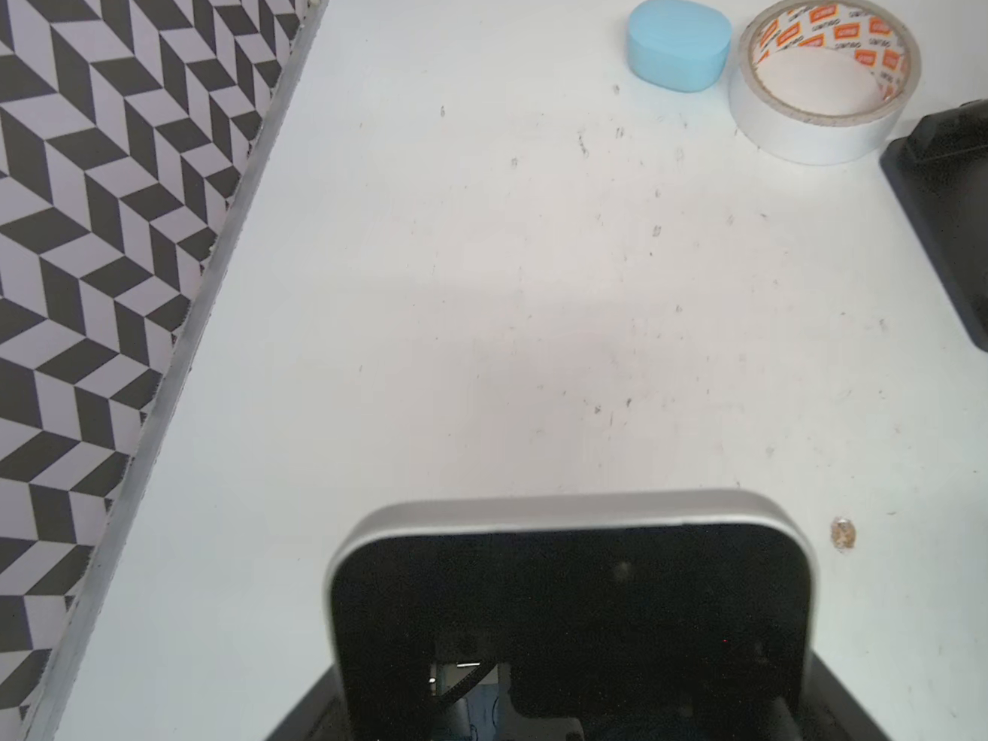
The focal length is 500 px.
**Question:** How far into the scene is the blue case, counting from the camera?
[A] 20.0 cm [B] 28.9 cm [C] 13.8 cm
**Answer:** [B] 28.9 cm

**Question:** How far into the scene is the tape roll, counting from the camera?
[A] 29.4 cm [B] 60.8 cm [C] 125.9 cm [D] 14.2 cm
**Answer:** [A] 29.4 cm

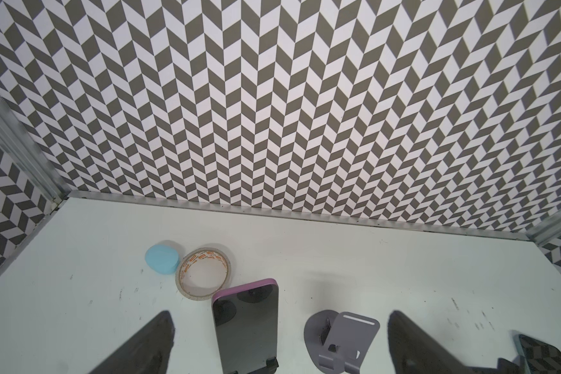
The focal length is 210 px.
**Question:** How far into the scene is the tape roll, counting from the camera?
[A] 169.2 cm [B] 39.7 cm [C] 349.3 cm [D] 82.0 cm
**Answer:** [B] 39.7 cm

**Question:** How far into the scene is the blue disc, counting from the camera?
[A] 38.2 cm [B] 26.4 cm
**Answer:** [A] 38.2 cm

